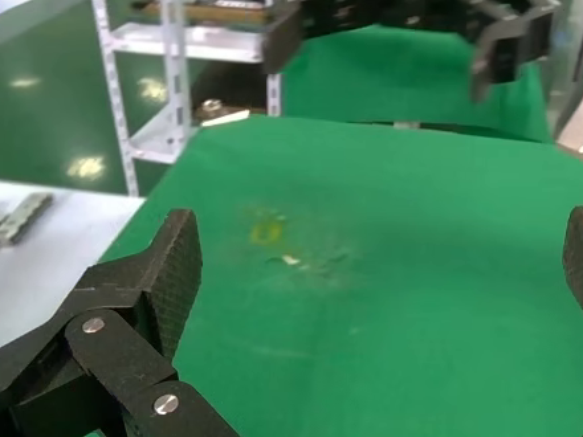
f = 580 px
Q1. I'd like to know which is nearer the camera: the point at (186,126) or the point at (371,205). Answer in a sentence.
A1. The point at (186,126) and the point at (371,205) differ in depth, and the closer of them is the point at (371,205).

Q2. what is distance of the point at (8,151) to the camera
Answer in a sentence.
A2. The distance from the camera to the point at (8,151) is 106.6 inches.

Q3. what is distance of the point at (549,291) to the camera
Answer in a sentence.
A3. The distance from the camera to the point at (549,291) is 23.7 inches.

